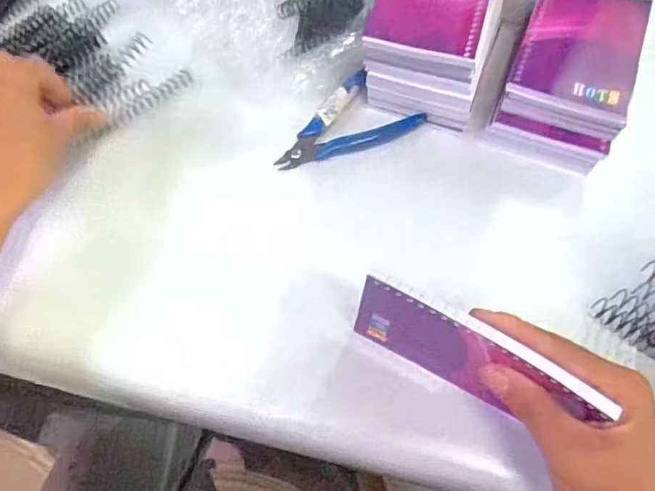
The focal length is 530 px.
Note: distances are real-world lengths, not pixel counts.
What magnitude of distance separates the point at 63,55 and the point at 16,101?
0.508 ft

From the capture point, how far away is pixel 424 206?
0.393 meters

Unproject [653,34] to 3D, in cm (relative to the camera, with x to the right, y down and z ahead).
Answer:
(34.0, -22.0, 56.7)

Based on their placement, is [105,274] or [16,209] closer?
[16,209]

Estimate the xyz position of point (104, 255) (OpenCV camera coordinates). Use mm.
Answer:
(-153, 7, 353)

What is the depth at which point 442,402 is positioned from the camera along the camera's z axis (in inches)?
12.62

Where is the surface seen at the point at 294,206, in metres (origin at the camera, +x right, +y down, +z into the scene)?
(-0.025, -0.029, 0.385)

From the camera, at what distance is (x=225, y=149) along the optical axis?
1.312 feet

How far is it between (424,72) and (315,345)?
0.699ft

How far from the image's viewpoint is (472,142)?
1.328ft

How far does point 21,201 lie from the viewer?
0.310m

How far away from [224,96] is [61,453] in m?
0.656

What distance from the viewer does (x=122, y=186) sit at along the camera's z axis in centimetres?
37.7

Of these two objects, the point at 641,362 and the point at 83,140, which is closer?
the point at 641,362

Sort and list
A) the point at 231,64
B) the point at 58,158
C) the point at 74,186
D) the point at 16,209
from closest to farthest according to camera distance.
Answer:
the point at 16,209 → the point at 58,158 → the point at 74,186 → the point at 231,64

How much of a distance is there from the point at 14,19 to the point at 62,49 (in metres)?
0.062

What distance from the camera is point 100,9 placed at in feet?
1.522

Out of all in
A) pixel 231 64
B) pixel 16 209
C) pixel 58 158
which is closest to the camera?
pixel 16 209

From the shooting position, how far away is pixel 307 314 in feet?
1.149

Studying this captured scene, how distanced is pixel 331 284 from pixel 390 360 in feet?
0.211

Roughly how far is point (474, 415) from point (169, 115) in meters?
0.310

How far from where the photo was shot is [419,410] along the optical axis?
323 mm

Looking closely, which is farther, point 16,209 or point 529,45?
point 529,45
